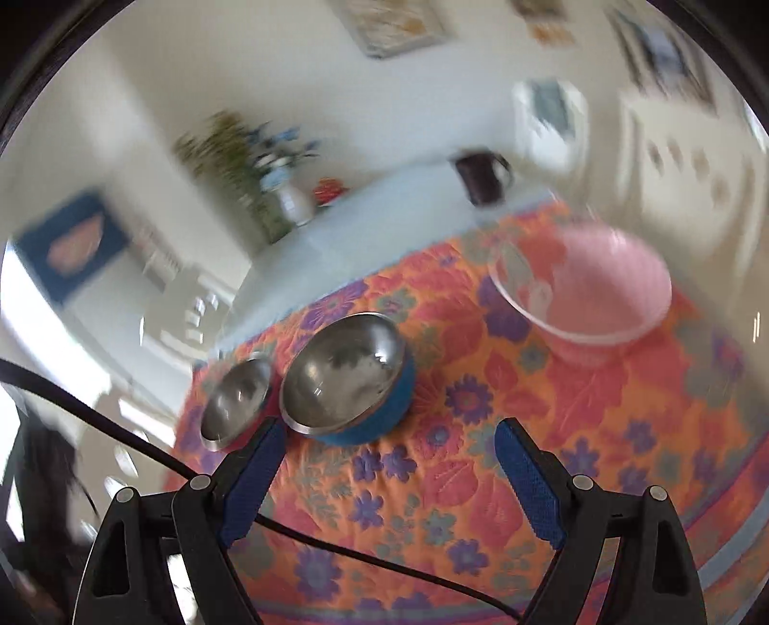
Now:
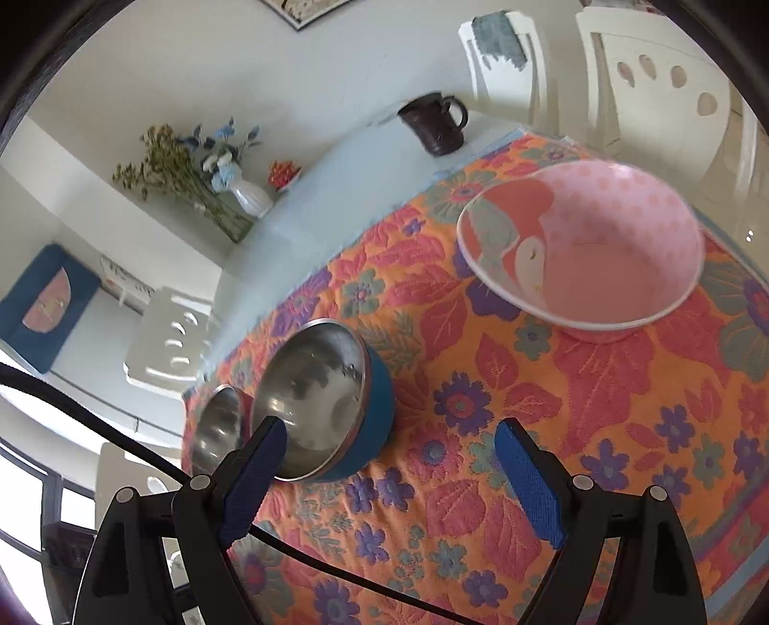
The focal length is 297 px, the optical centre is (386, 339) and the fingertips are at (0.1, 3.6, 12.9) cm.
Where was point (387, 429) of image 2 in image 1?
[402, 412]
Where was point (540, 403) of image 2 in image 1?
[532, 406]
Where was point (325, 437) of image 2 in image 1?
[345, 409]
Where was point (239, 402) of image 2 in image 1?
[268, 372]
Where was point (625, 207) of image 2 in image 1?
[620, 269]
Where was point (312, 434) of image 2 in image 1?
[334, 406]
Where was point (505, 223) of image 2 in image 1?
[525, 267]
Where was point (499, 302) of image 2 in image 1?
[509, 327]
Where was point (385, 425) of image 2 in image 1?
[400, 408]
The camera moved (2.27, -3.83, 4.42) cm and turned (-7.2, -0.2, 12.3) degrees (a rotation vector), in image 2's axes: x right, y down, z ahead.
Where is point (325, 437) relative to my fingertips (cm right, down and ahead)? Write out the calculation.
Match in image 1: (345, 409)
Lens distortion: small
With the camera's turn undone = (345, 409) rotated by (7.2, 0.2, -12.3) degrees = (359, 378)
Disparity in y = 378 - 437 = -59 px
Pixels from centre = 378 - 339 = 39 px
Depth = (focal length * move down - pixels from centre * move ahead) / disparity = (297 * (-3.83) - 39 * 4.42) / (-59) = (-1137.51 - 172.38) / (-59) = -1309.89 / (-59) = 22.2 cm
Right of the camera ~ -4.8 cm
Down from the camera ~ 7.7 cm
Offset = (right, down, depth) - fingertips = (-4.8, 7.7, 22.2) - (0.1, 3.6, 12.9) = (-4.9, 4.1, 9.3) cm
Between the fingers? no
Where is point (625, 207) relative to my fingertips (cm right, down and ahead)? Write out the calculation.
Match in image 1: (620, 269)
Lens distortion: noticeable, but triangulation still works here
With the camera's turn undone = (620, 269) rotated by (7.2, 0.2, -12.3) degrees = (608, 176)
Disparity in y = 176 - 207 = -31 px
Pixels from centre = 176 - 339 = -163 px
Depth = (focal length * move down - pixels from centre * move ahead) / disparity = (297 * (-3.83) - (-163) * 4.42) / (-31) = (-1137.51 - (-720.46)) / (-31) = -417.05 / (-31) = 13.5 cm
Right of the camera ~ 16.0 cm
Down from the camera ~ -8.8 cm
Offset = (right, down, depth) - fingertips = (16.0, -8.8, 13.5) - (0.1, 3.6, 12.9) = (15.9, -12.4, 0.6) cm
Between the fingers? no
